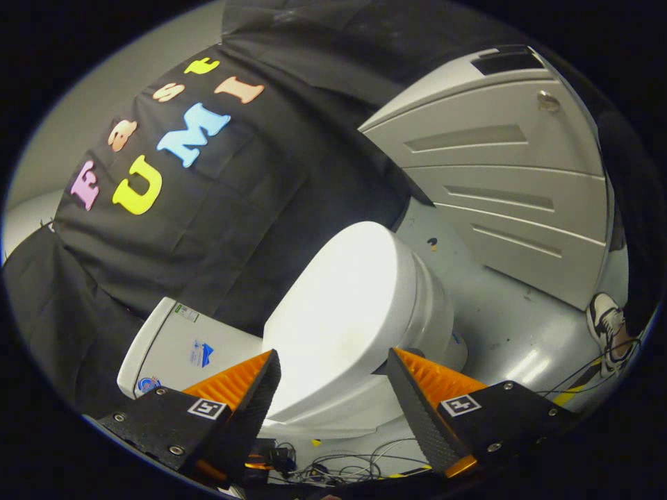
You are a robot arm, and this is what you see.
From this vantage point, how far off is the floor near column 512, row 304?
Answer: It's 41 centimeters away.
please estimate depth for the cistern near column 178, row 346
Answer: About 33 centimeters.
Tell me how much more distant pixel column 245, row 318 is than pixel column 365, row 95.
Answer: It's 29 centimeters farther away.
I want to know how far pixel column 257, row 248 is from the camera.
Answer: Estimated at 102 centimeters.
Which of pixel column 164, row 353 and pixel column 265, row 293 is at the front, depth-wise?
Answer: Pixel column 164, row 353, it seems.
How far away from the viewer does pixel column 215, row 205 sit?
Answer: Its depth is about 94 centimeters.
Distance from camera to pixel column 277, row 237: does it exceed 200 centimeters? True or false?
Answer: False.
